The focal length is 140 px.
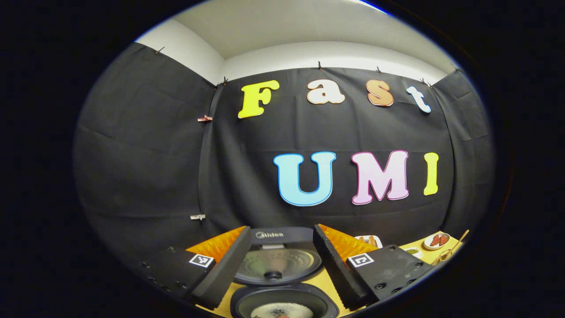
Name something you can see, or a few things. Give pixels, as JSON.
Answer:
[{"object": "cooker", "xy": [282, 264]}, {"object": "round pot", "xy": [282, 304]}]

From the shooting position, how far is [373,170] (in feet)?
2.031

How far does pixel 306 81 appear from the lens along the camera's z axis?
78.2 centimetres

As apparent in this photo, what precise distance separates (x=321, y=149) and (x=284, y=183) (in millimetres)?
279

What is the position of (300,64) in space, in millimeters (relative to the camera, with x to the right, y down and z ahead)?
(136, -824, 805)

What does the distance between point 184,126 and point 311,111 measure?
787 mm

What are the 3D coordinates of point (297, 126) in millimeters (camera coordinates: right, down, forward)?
(83, -224, 751)

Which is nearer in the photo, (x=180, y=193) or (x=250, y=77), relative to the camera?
(x=180, y=193)

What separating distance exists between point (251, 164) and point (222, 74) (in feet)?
3.988

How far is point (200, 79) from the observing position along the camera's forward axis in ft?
2.598

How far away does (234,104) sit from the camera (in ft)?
3.009

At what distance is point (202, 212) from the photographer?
2.408 ft

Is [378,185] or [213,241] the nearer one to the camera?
[213,241]

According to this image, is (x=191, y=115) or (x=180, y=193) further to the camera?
(x=191, y=115)

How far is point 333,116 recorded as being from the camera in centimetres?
70.6

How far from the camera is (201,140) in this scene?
841 mm

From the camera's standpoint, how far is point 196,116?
2.605 ft

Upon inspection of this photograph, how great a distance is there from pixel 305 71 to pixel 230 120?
0.656 m
